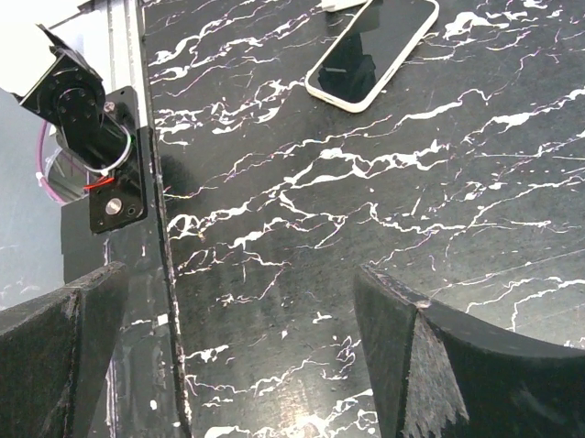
The distance from the fingertips to the phone located at (x=348, y=77) is 329 mm.
